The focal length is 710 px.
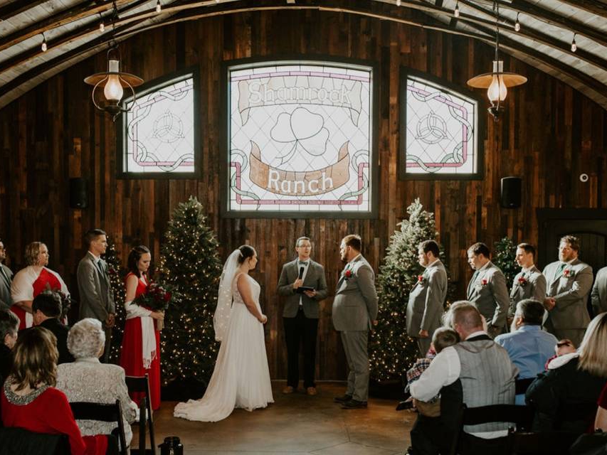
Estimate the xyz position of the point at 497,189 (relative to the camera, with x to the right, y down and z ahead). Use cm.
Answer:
(257, -51, 947)

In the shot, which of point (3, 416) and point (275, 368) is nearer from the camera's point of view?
point (3, 416)

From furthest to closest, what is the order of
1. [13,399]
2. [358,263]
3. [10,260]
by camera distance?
[10,260] → [358,263] → [13,399]

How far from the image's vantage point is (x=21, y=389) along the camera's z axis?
350 cm

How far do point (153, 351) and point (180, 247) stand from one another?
150 centimetres

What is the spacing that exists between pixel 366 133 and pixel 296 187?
1200mm

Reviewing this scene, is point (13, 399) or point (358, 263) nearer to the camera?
point (13, 399)

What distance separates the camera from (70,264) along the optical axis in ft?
31.1

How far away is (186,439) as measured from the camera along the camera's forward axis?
6.31 meters

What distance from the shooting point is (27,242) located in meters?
9.47

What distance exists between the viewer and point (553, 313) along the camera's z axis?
26.1 feet

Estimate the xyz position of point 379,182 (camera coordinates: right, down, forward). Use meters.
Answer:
(1.01, -0.60, 9.49)

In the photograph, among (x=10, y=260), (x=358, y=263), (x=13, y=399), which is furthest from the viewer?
(x=10, y=260)

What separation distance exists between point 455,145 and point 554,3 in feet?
8.32

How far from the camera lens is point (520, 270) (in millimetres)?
8783

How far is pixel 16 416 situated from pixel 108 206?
6.23m

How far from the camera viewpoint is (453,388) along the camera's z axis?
13.3ft

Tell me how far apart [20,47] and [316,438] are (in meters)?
5.53

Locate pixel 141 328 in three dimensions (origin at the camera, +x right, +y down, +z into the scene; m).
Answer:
(-1.61, 1.00, 7.08)

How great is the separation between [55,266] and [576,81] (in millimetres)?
7240

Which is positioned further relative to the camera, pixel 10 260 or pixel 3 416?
pixel 10 260

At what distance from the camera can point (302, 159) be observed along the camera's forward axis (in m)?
9.57

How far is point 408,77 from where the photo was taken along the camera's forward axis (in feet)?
31.4
